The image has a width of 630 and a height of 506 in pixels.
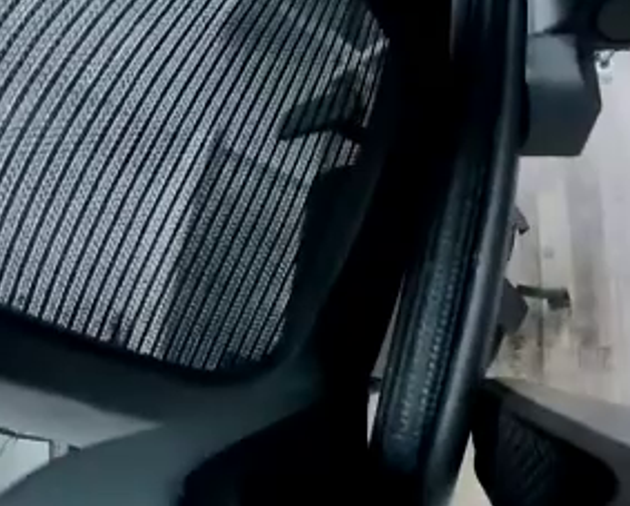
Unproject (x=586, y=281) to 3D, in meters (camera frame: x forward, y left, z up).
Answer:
(0.684, -0.691, -0.092)

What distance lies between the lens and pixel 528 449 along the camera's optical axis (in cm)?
6.1

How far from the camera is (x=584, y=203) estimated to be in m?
0.717

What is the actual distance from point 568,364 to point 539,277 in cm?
25.5

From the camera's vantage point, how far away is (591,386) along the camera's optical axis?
625mm

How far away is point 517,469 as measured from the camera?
65 mm

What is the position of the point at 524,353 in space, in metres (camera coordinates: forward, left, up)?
(0.792, -0.557, -0.295)

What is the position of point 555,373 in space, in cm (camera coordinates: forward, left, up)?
(70.9, -60.3, -33.8)

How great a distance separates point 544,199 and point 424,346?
3.251 feet

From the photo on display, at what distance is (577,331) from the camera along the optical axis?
68.2 centimetres

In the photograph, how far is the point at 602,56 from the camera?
0.681 metres

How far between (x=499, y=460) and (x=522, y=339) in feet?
3.012

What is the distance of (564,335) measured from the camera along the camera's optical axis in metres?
0.709

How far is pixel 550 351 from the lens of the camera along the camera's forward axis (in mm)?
731

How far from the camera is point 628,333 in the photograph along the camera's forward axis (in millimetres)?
573
